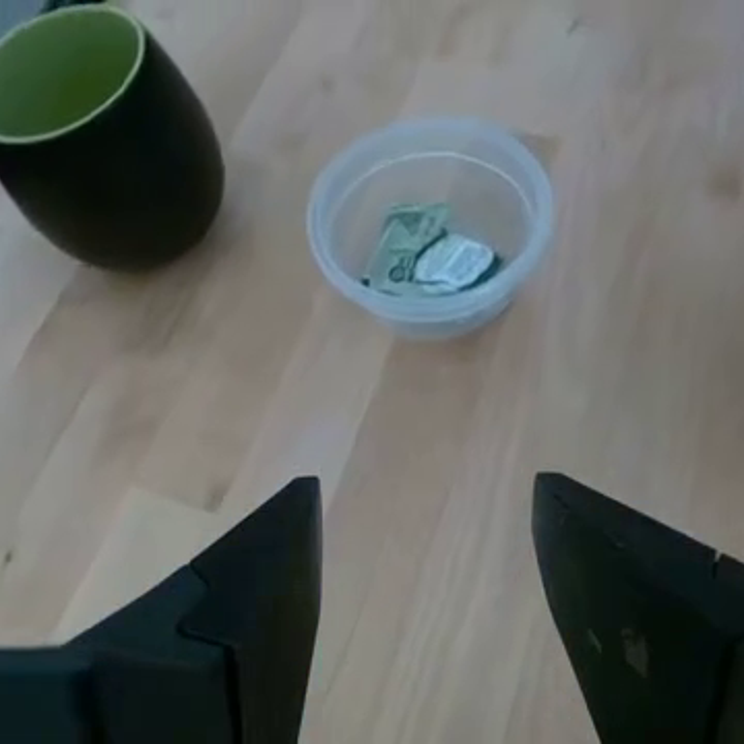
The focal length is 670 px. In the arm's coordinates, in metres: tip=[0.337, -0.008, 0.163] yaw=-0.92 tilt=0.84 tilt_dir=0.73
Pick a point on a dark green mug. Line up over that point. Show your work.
Dark green mug: at (133, 203)
Going straight down, the gripper lands at: (432, 634)
Offset right in the picture ≈ -0.126 m
Offset up in the picture ≈ 0.179 m
Picture right, in the arm's axes = (cos(yaw), sin(yaw)) = (cos(-0.92), sin(-0.92)) = (0.606, -0.796)
Picture up, in the arm's axes = (-sin(yaw), cos(yaw)) = (0.796, 0.606)
Move = offset right × picture right + offset up × picture up = -0.126 × (0.606, -0.796) + 0.179 × (0.796, 0.606) = (0.066, 0.209) m
Goal = tip + move = (0.337, -0.008) + (0.066, 0.209) = (0.403, 0.201) m
Length of the move = √(0.066² + 0.209²) = 0.219 m
Already lined up (within 0.02 m)? 0.219 ≥ 0.02, so no
